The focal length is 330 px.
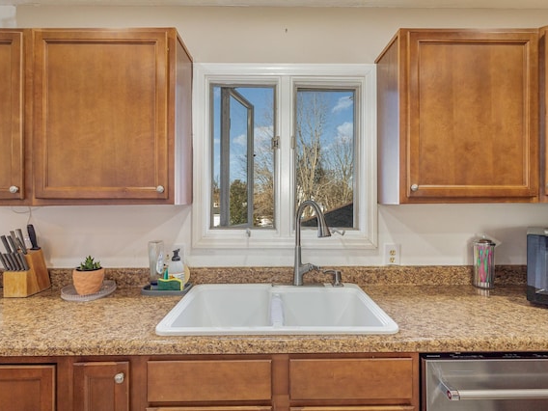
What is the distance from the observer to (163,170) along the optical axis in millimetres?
1430

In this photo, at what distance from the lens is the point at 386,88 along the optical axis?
1.60m

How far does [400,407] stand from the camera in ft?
3.53

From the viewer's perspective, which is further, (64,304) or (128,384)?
(64,304)

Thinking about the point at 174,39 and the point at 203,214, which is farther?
the point at 203,214

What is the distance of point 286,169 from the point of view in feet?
5.88

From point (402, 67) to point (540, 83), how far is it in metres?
0.59

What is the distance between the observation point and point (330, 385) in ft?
3.52

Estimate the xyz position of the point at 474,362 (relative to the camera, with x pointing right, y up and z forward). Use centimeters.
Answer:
(64, -50, 106)

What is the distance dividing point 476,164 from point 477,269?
59cm

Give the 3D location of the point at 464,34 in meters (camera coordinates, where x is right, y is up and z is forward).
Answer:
(0.82, 0.73, 1.41)

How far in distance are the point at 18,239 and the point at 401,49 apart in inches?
77.6

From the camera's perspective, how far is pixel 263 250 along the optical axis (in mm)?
1779

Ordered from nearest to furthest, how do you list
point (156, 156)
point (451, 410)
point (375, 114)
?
point (451, 410), point (156, 156), point (375, 114)

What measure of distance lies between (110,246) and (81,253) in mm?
155

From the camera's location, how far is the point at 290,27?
1769mm

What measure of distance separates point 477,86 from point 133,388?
175 centimetres

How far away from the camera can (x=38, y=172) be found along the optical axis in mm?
1436

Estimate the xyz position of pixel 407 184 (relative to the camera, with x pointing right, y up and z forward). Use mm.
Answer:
(577, 89, 1426)

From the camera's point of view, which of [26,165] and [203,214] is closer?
[26,165]

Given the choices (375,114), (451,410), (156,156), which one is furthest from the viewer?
(375,114)

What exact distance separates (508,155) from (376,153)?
579 millimetres

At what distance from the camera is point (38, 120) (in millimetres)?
1427
